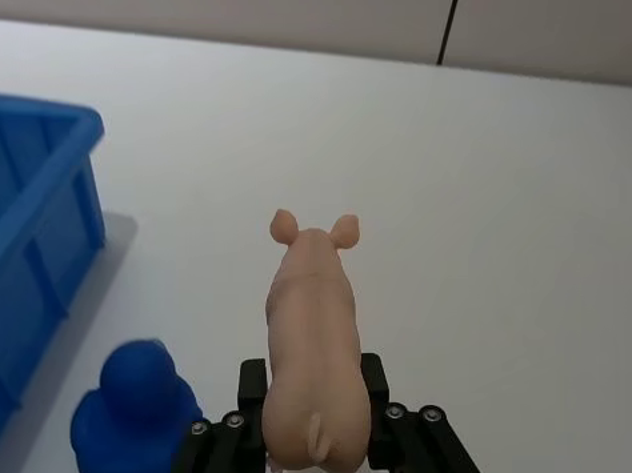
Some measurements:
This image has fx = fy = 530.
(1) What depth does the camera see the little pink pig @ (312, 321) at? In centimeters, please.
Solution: Depth: 15.3 cm.
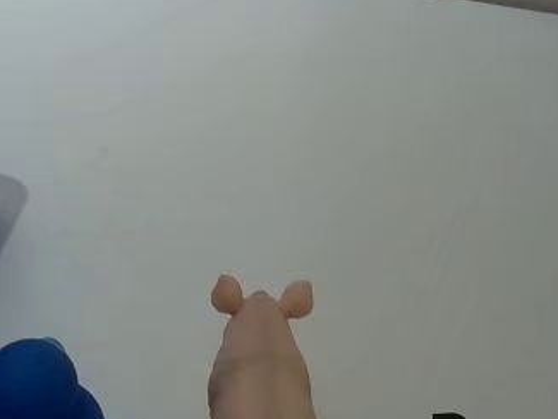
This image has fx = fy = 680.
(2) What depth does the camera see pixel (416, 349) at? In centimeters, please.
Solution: Depth: 25.4 cm.
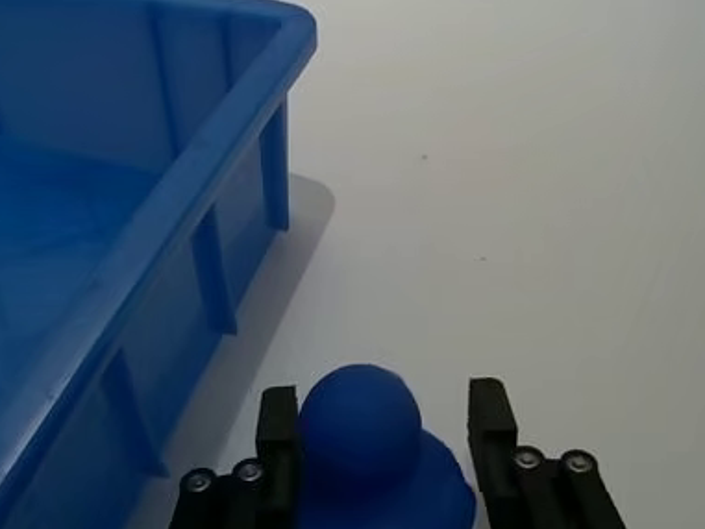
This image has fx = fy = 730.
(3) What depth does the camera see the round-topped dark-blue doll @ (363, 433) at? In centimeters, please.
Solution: Depth: 16.1 cm.
